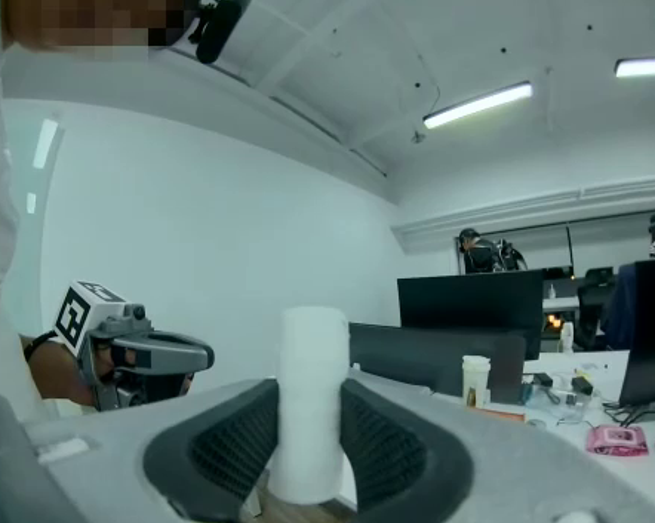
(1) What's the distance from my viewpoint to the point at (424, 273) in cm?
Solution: The depth is 385 centimetres.
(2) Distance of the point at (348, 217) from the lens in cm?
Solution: It's roughly 287 centimetres from the lens.
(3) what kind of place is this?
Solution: It's an office or lab workspace with white walls and desks with monitors.
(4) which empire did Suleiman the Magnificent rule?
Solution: The Ottoman Empire
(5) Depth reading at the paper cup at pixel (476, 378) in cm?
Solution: Approximately 60 centimetres.
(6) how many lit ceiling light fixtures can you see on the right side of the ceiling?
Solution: Two
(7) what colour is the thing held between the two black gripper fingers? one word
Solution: White
